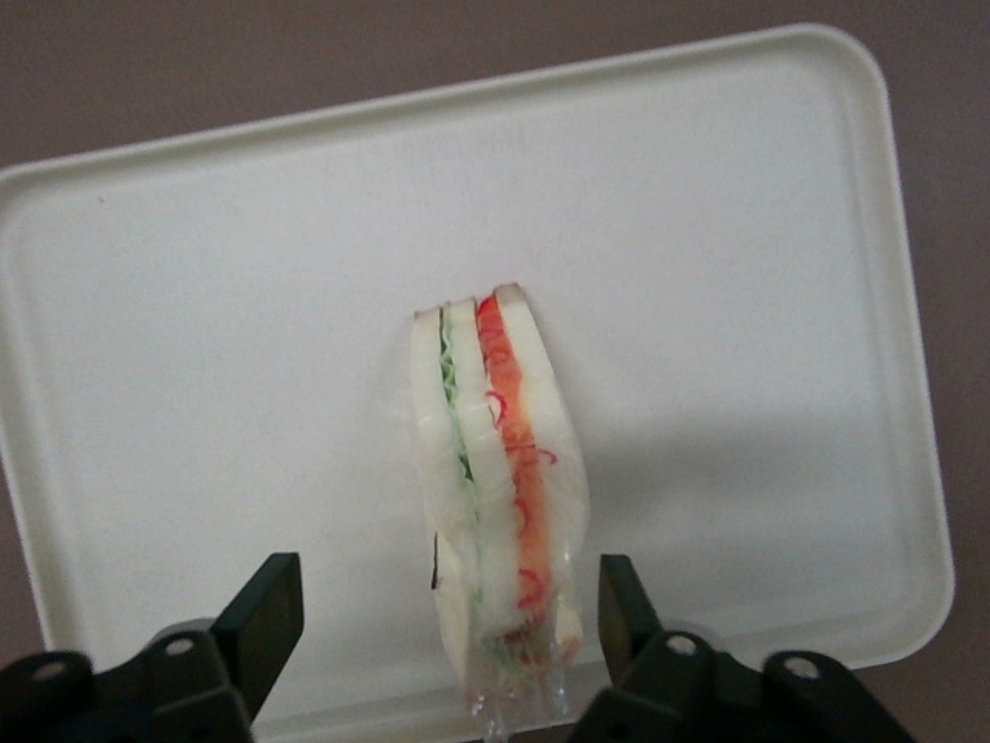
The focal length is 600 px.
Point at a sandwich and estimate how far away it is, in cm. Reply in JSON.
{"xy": [498, 496], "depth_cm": 19.1}
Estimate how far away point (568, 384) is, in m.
0.254
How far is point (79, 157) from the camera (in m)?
0.248
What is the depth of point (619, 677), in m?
0.126
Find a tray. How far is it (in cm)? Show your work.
Pixel: (232, 310)
Edges: (9, 491), (919, 332)
Size in the image = √((919 - 9)² + (491 - 332)²) = 924 px
True size ≈ 38.9 cm
Distance from the camera = focal length × true size / size in the image = 600 × 38.9 / 924 = 25.3 cm
